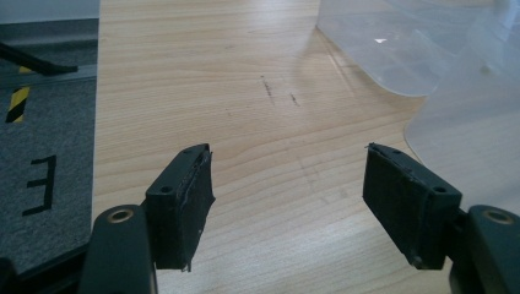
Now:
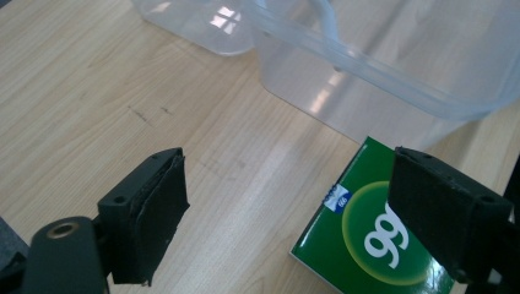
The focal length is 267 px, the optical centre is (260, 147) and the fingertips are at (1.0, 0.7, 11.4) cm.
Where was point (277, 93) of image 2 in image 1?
[418, 153]
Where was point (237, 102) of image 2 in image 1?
[369, 134]
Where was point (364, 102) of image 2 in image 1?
out of view
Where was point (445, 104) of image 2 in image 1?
out of view
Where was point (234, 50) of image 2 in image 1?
[398, 90]
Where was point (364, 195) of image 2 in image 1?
out of view
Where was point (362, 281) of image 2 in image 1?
out of view
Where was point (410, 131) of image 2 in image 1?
out of view
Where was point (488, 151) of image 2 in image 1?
out of view
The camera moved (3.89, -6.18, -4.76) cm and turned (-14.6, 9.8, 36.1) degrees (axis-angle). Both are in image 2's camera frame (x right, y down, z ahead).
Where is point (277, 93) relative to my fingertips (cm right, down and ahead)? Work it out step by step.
In image 1: (418, 153)
Lens distortion: small
Without the rotation = (418, 153) rotated by (14.6, -9.8, -36.1) degrees = (326, 9)
Parallax in y = 9 - 93 = -84 px
Pixels from centre = 9 - 147 = -138 px
Depth = (focal length · move down - pixels from centre · move ahead) / parallax = (267 · (-6.18) - (-138) · (-4.76)) / (-84) = (-1650.06 - 656.88) / (-84) = -2306.94 / (-84) = 27.5 cm
Right of the camera = (x - centre x) · depth / focal length = (277 - 260) · 27.5 / 267 = 1.8 cm
Down from the camera = (y - centre y) · depth / focal length = (93 - 147) · 27.5 / 267 = -5.6 cm
From the fingertips = (right, down, depth) - fingertips = (1.8, -5.6, 27.5) - (1.0, 0.7, 11.4) = (0.8, -6.3, 16.1) cm
Between the fingers? no
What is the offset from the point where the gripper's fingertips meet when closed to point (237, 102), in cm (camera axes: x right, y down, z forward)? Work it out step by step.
In image 1: (369, 134)
Lens distortion: small
Without the rotation = (369, 134) rotated by (14.6, -9.8, -36.1) degrees = (277, 19)
Parallax in y = 19 - 102 = -83 px
Pixels from centre = 19 - 147 = -128 px
Depth = (focal length · move down - pixels from centre · move ahead) / parallax = (267 · (-6.18) - (-128) · (-4.76)) / (-83) = (-1650.06 - 609.28) / (-83) = -2259.34 / (-83) = 27.2 cm
Right of the camera = (x - centre x) · depth / focal length = (237 - 260) · 27.2 / 267 = -2.3 cm
Down from the camera = (y - centre y) · depth / focal length = (102 - 147) · 27.2 / 267 = -4.6 cm
From the fingertips = (right, down, depth) - fingertips = (-2.3, -4.6, 27.2) - (1.0, 0.7, 11.4) = (-3.3, -5.3, 15.8) cm
Between the fingers? no
